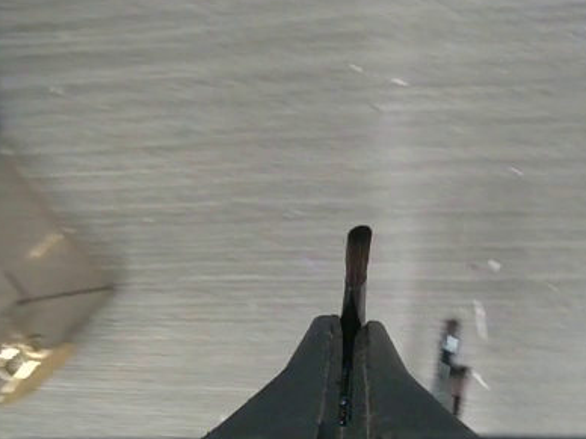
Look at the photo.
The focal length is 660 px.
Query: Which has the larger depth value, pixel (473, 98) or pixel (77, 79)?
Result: Pixel (77, 79).
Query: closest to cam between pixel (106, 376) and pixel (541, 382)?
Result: Pixel (541, 382).
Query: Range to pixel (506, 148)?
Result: About 27.6 centimeters.
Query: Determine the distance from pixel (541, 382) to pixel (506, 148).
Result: About 10.2 centimeters.
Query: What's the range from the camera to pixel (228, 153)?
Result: About 31.4 centimeters.
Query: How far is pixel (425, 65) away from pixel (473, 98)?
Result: About 2.6 centimeters.
